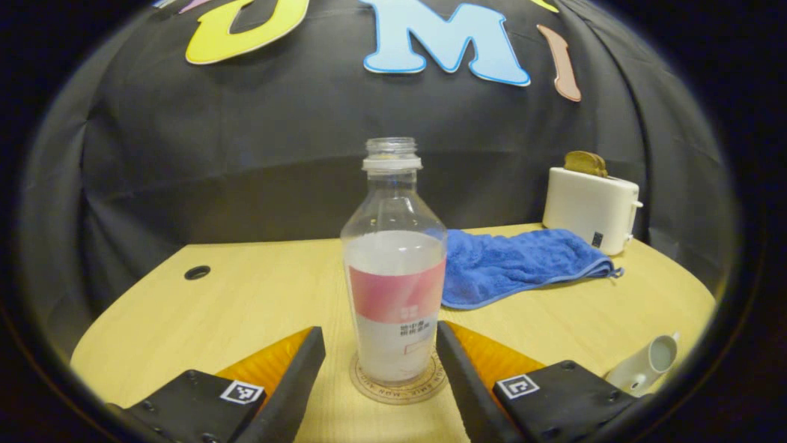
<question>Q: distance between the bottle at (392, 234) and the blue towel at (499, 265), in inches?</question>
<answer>10.5</answer>
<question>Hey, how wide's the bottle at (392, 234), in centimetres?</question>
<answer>5.4</answer>
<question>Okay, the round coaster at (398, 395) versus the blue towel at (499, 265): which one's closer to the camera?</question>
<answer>round coaster</answer>
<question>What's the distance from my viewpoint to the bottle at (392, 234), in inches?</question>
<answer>4.5</answer>
